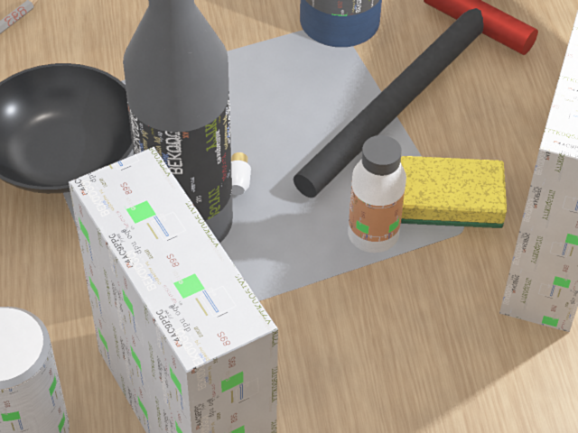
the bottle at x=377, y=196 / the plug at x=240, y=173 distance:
13.7cm
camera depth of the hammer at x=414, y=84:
118.7cm
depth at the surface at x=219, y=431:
86.3cm
